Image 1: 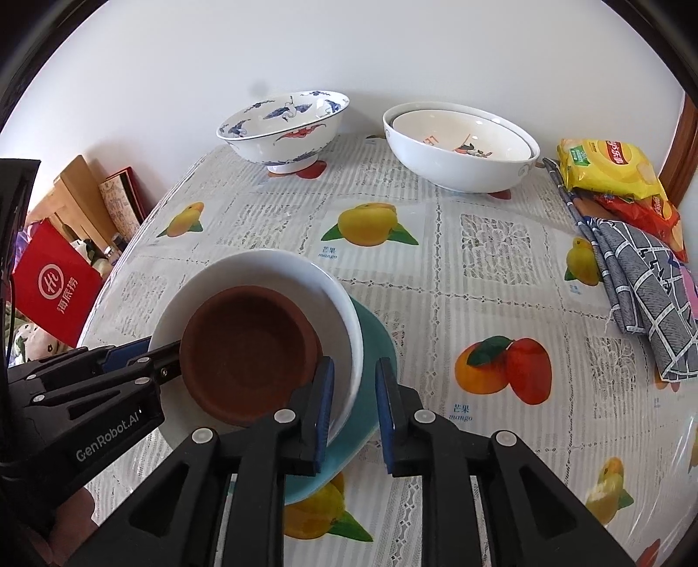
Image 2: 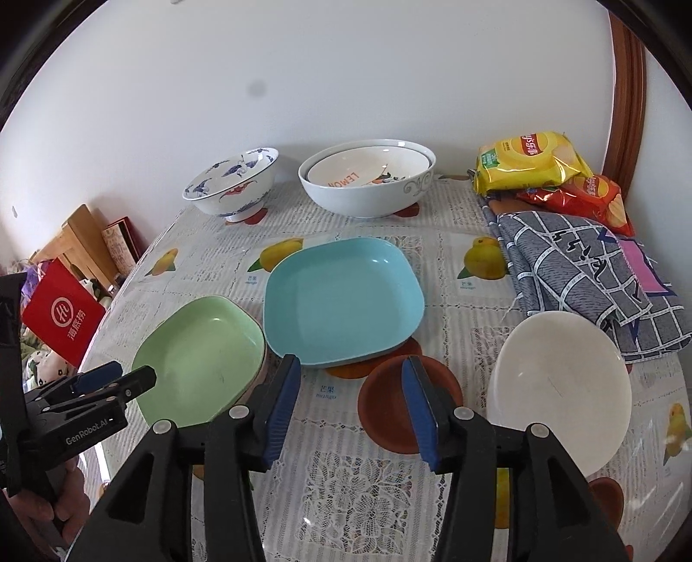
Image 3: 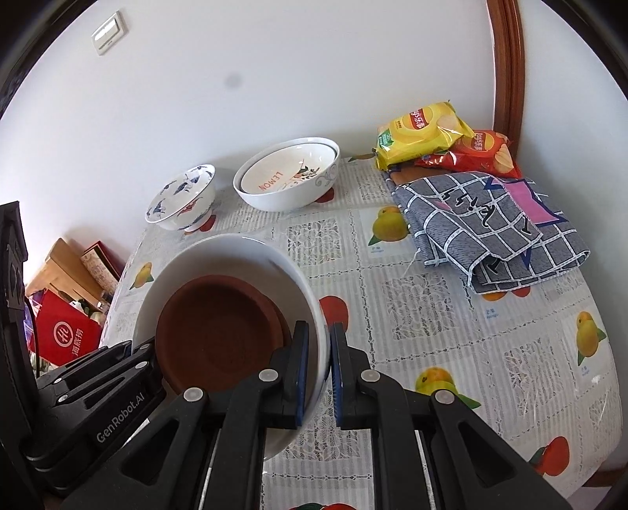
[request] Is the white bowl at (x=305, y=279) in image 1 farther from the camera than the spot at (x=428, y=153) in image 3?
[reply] No
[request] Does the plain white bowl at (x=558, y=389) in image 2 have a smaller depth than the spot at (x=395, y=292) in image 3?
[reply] Yes
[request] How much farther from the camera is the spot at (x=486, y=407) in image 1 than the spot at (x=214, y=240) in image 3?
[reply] 1.2 in
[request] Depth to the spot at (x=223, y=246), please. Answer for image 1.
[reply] Around 10.2 in
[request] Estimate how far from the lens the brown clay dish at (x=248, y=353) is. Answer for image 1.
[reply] Around 5.1 in
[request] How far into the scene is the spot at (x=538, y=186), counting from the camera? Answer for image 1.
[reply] Around 11.6 in
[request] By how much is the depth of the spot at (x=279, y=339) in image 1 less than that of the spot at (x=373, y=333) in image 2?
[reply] 4.1 in
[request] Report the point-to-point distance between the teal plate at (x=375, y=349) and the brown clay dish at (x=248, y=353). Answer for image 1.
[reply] Around 2.6 in
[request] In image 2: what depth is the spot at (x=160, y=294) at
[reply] Around 12.8 in
